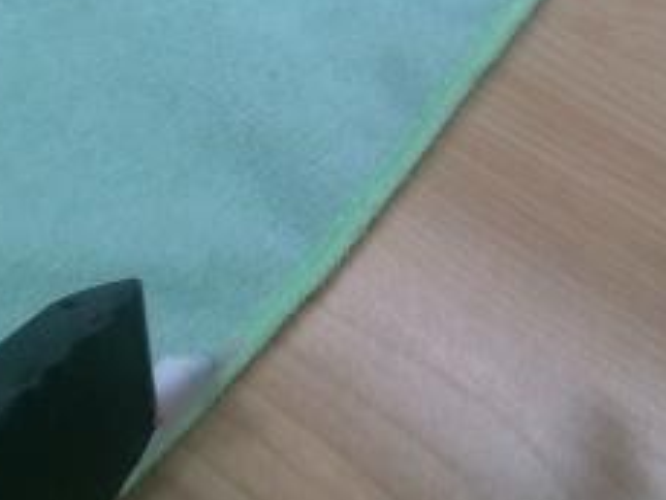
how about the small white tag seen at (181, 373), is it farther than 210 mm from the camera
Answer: No
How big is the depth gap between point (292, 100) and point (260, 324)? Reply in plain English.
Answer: About 25 mm.
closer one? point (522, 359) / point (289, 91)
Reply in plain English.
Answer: Closer: point (522, 359)
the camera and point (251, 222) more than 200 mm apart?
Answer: No
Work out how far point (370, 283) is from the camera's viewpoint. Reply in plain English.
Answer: Close to 141 mm.
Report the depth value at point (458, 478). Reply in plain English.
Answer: Roughly 122 mm.
